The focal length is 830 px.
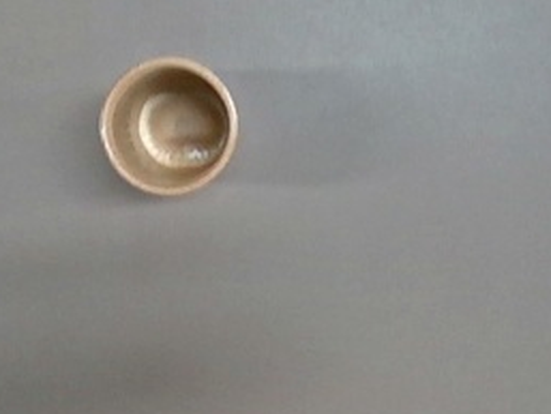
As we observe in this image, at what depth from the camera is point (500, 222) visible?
625mm

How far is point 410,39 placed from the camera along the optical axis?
61.0 cm

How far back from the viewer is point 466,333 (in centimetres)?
63.5

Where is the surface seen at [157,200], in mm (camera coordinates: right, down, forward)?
(-88, -4, 622)

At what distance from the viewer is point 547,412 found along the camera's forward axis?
64.3 cm

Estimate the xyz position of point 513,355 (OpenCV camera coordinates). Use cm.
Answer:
(18.4, 11.5, 63.7)

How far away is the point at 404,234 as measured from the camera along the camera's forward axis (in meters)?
0.626

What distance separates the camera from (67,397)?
25.16 inches

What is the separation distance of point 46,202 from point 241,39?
188 millimetres

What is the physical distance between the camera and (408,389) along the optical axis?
0.640 metres

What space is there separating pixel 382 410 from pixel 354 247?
0.132 m

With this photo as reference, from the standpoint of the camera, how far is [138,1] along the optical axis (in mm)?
606

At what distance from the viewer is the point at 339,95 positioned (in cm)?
61.4

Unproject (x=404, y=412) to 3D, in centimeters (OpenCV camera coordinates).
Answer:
(10.1, 16.2, 64.2)

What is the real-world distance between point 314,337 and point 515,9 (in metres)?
0.282

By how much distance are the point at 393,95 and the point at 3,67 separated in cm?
28.5

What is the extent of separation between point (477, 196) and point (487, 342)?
11.3cm

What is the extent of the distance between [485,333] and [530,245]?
0.247 feet
